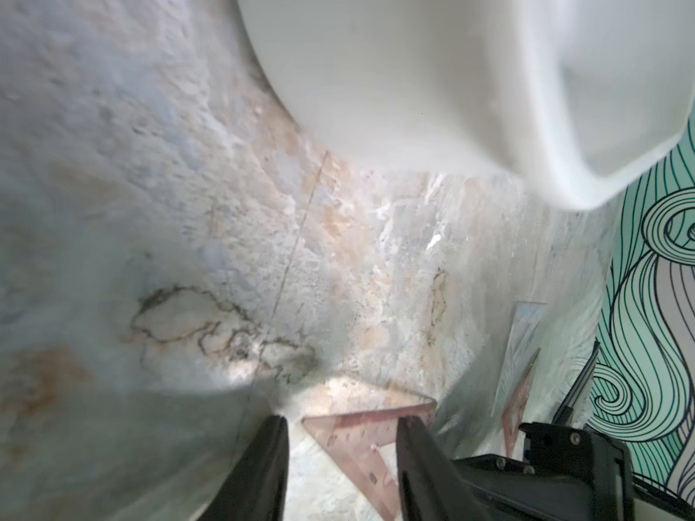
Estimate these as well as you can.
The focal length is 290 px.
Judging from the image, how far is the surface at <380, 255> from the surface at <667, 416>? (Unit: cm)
about 74.7 cm

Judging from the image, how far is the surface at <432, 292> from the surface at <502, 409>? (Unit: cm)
about 17.5 cm

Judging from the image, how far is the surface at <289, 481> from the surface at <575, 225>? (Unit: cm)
about 34.2 cm

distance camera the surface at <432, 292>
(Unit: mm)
about 147 mm

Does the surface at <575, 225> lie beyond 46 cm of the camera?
no

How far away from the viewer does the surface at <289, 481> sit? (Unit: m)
about 0.105 m

